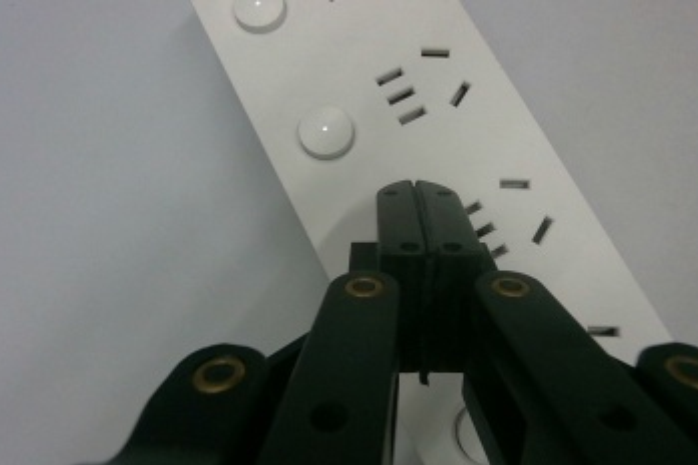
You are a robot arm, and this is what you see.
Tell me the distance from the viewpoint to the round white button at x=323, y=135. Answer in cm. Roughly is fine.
about 11 centimeters

